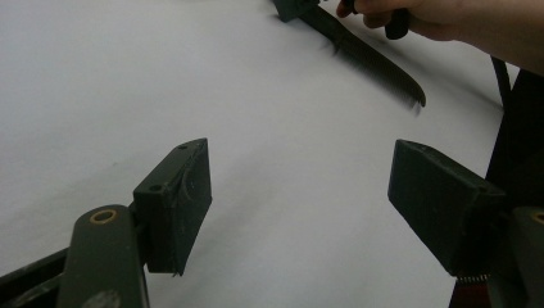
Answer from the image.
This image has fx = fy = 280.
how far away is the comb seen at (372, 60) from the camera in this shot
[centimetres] ~28.8 cm
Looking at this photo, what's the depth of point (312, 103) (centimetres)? ~22.6 cm
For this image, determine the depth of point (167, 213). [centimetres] ~6.6 cm
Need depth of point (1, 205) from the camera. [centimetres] ~11.6 cm
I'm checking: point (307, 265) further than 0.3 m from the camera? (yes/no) No
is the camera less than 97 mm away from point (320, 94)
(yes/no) No
